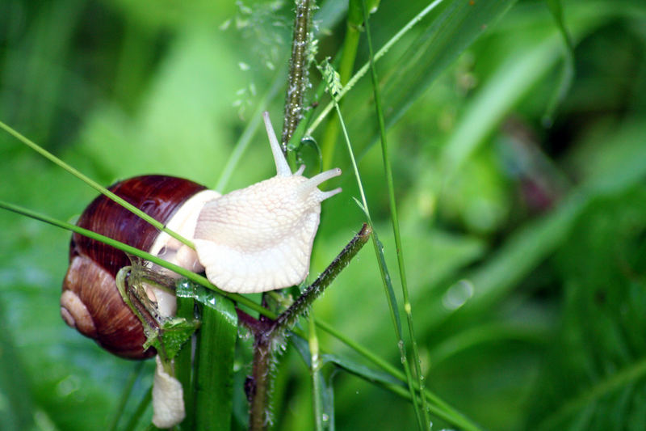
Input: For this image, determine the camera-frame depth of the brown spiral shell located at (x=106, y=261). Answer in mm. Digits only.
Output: 169
